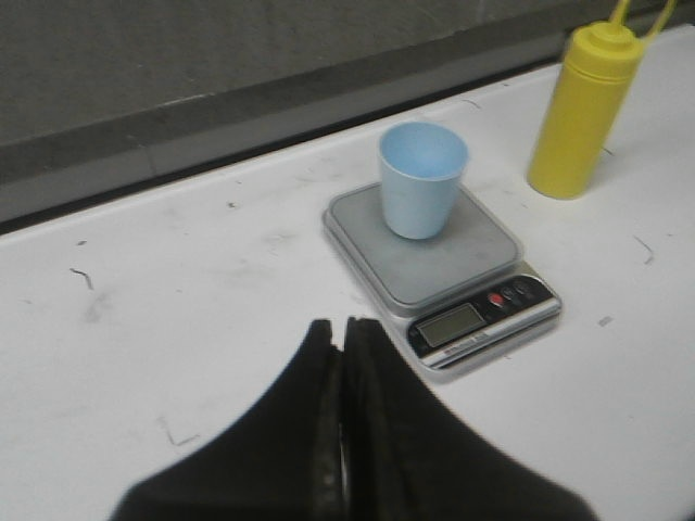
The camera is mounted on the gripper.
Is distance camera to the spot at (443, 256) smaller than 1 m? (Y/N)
Y
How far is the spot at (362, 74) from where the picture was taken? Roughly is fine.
61 cm
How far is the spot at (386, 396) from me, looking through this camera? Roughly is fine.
8 cm
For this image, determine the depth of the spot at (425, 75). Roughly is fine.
67 cm
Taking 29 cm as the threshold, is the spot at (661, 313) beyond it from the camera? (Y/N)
Y
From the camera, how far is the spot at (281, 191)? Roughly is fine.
58 cm
